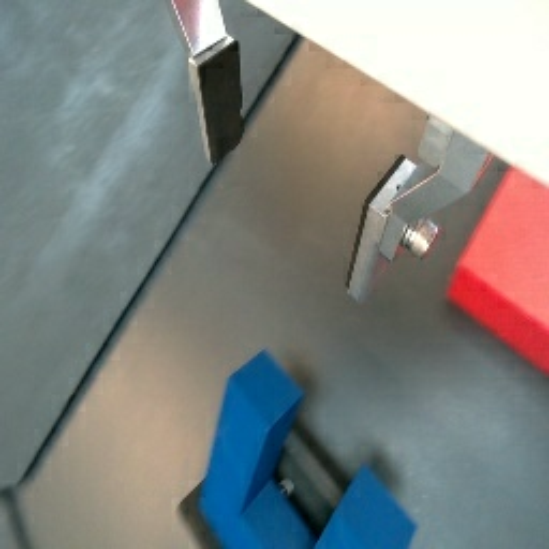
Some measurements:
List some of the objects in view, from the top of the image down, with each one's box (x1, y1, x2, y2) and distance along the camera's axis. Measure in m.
red block: [448, 169, 549, 373], 0.180 m
blue plastic block: [317, 468, 416, 549], 0.150 m

